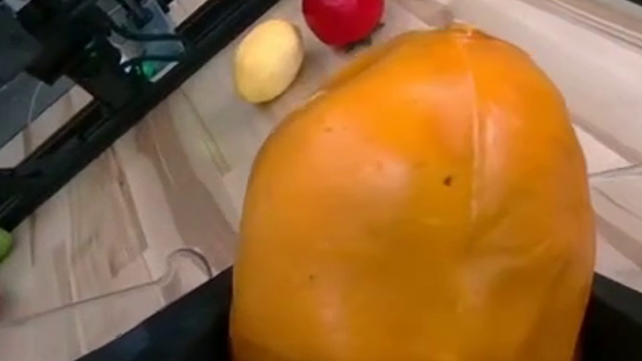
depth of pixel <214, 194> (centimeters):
46.2
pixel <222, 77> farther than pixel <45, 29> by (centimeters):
17.8
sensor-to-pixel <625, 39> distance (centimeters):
33.4
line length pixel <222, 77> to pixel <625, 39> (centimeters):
37.8
